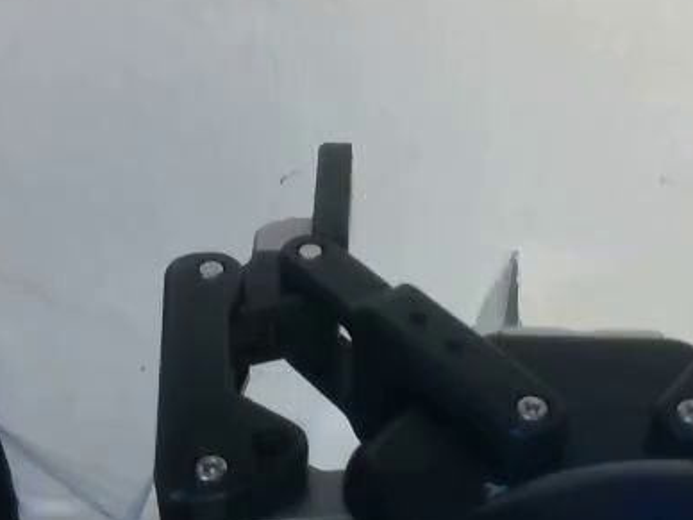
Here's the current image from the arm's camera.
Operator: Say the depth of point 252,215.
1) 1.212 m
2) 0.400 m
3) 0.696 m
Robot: 3
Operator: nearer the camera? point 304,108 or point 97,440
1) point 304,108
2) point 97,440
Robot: 1
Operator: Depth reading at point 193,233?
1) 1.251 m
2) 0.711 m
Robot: 2
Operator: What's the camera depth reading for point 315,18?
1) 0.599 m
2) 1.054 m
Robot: 1
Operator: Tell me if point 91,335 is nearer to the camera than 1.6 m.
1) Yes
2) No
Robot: 1
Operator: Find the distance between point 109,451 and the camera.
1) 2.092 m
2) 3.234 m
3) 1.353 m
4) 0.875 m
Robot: 4
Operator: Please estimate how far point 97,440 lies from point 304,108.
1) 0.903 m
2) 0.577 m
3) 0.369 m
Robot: 3
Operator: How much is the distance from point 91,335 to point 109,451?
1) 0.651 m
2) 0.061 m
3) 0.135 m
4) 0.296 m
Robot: 3
